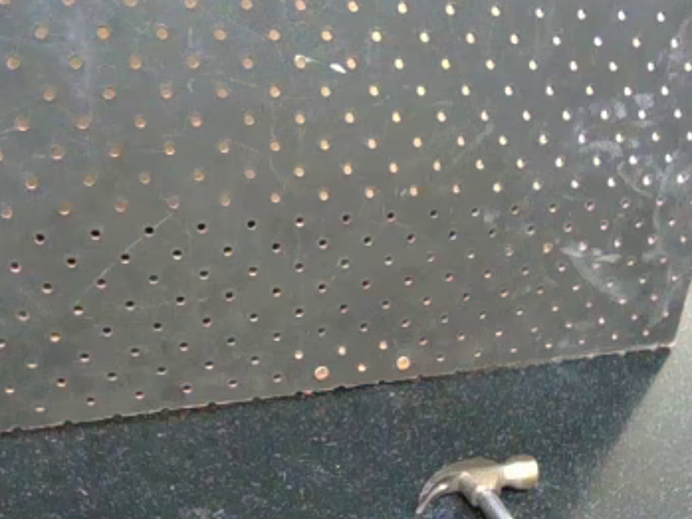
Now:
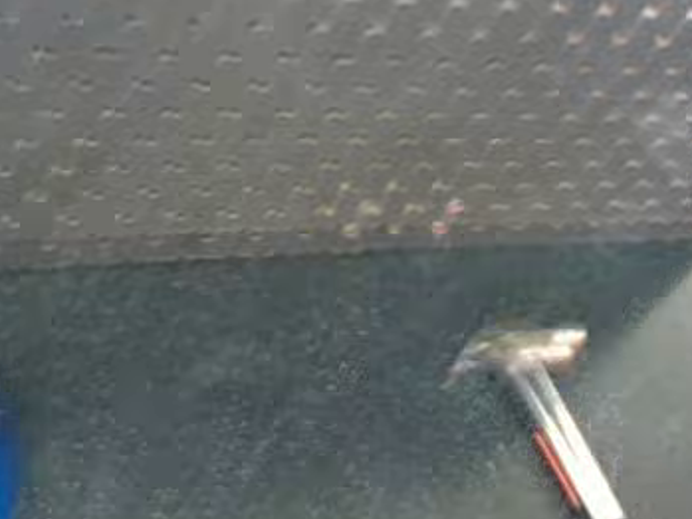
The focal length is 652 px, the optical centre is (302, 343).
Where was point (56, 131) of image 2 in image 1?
[45, 305]
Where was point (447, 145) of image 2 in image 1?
[398, 288]
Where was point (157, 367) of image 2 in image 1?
[143, 515]
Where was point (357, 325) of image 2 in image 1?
[334, 459]
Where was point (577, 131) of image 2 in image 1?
[515, 266]
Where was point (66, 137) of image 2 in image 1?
[54, 309]
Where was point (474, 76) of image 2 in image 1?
[414, 228]
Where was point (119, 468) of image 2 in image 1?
out of view
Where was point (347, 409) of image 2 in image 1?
out of view
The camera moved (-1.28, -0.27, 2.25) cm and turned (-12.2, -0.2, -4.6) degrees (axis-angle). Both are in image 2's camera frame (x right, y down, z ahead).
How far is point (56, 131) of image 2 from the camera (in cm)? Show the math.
Same point in image 1: (45, 305)
Lens distortion: small
Corrected for the turn = (45, 305) rotated by (12.2, 0.2, 4.6) degrees = (47, 140)
Parallax in x = 47 − 56 = -9 px, too small to triangulate
Depth by eye ≈ 28.1 cm
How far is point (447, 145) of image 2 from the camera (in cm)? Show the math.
Same point in image 1: (398, 288)
Lens distortion: small
Corrected for the turn = (398, 288) rotated by (12.2, 0.2, 4.6) degrees = (414, 152)
Parallax in x = 414 − 447 = -33 px
Pixels from centre = 414 − 302 = 112 px
Depth = (focal length × move right − pixels from centre × move ahead) / parallax = (652 × (-1.28) − 112 × 2.25) / (-33) = (-834.56 − 252) / (-33) = -1086.56 / (-33) = 32.9 cm
